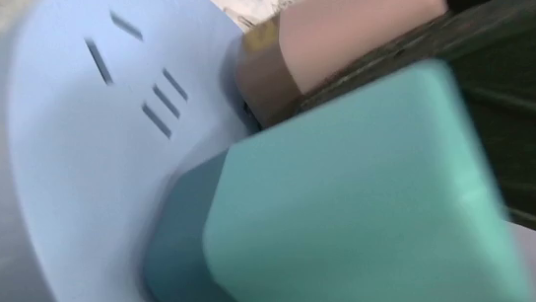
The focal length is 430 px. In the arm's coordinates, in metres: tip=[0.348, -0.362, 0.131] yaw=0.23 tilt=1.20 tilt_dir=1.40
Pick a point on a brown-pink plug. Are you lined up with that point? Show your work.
Brown-pink plug: at (336, 30)
Spot straight below the gripper: (80, 265)
Offset right in the image ≈ -0.032 m, after correcting for the viewing angle (in raw pixels, the point is right of the landing spot)
Offset up in the image ≈ 0.043 m
Image right, in the arm's axes = (cos(yaw), sin(yaw)) = (cos(0.23), sin(0.23)) = (0.974, 0.228)
Image up, in the arm's axes = (-sin(yaw), cos(yaw)) = (-0.228, 0.974)
Move = offset right × image right + offset up × image up = -0.032 × (0.974, 0.228) + 0.043 × (-0.228, 0.974) = (-0.041, 0.035) m
Target = tip + move = (0.348, -0.362) + (-0.041, 0.035) = (0.307, -0.327) m
Length of the move = √((-0.041)² + 0.035²) = 0.054 m
Lined up (within 0.02 m)? 0.054 ≥ 0.02, so no
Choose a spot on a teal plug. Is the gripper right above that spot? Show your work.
Teal plug: at (356, 240)
Spot straight below the gripper: (80, 265)
Offset right in the image ≈ -0.060 m, after correcting for the viewing angle (in raw pixels, the point is right of the landing spot)
Offset up in the image ≈ -0.001 m
Image right, in the arm's axes = (cos(yaw), sin(yaw)) = (cos(0.23), sin(0.23)) = (0.974, 0.228)
Image up, in the arm's axes = (-sin(yaw), cos(yaw)) = (-0.228, 0.974)
Move = offset right × image right + offset up × image up = -0.060 × (0.974, 0.228) + (-0.001) × (-0.228, 0.974) = (-0.058, -0.015) m
Target = tip + move = (0.348, -0.362) + (-0.058, -0.015) = (0.290, -0.377) m
Length of the move = √((-0.058)² + (-0.015)²) = 0.060 m
Lined up (within 0.02 m)? 0.060 ≥ 0.02, so no
